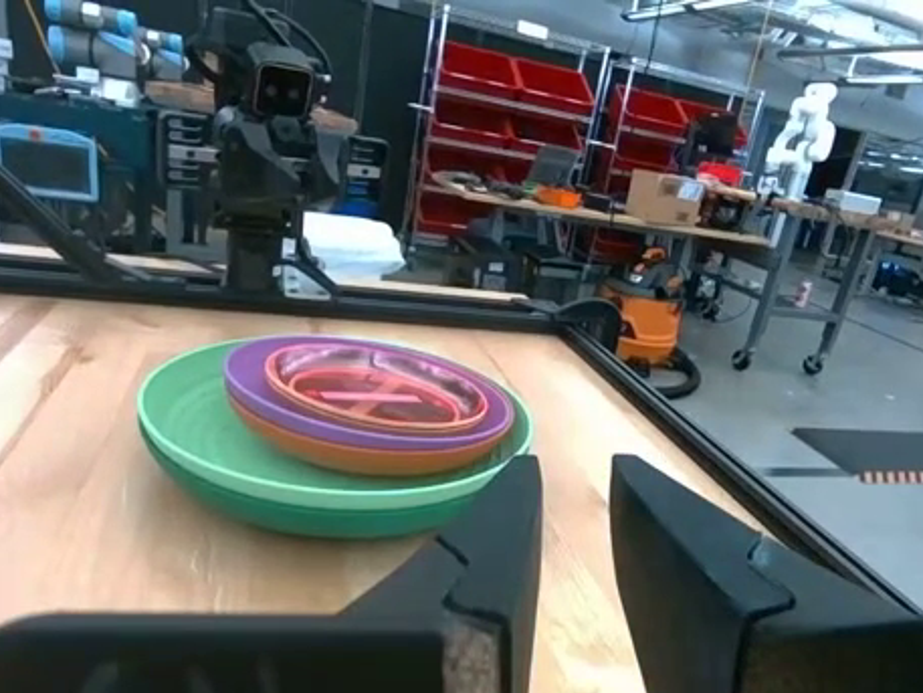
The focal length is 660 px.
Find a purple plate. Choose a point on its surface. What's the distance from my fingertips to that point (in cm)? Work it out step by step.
Where the fingertips would meet: pixel (570, 481), depth ≈ 10.9 cm
Purple plate: pixel (263, 384), depth ≈ 41.7 cm
Ahead = object depth - fingertip depth = 41.7 - 10.9 = 30.8 cm
Right of the fingertips ≈ -16.6 cm
Down from the fingertips ≈ -0.9 cm
Total distance = sqrt(ahead^2 + right^2 + down^2) = sqrt(30.8^2 + (-16.6)^2 + (-0.9)^2) = 35.0 cm
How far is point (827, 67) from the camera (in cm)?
551.9
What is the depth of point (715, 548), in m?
0.072
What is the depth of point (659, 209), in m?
3.538
